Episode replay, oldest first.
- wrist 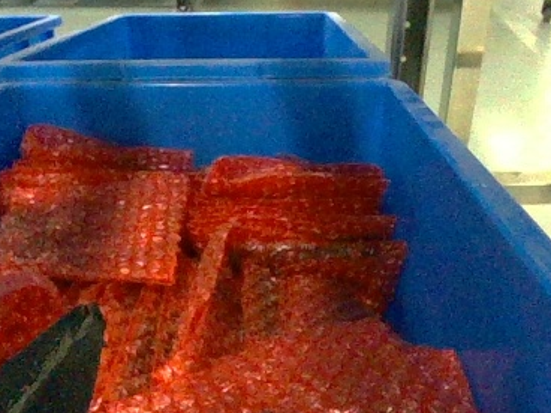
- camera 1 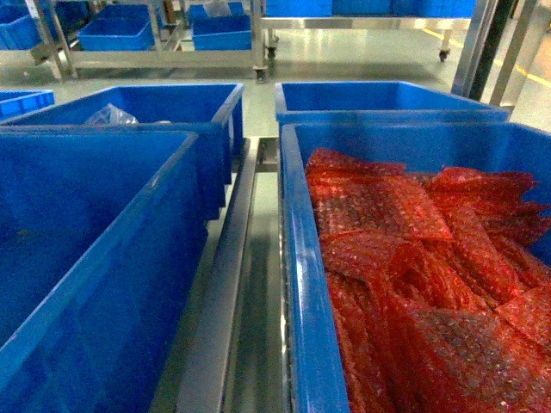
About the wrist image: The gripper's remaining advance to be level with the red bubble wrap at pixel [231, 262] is 23.2 centimetres.
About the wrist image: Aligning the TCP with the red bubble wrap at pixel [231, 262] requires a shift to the left.
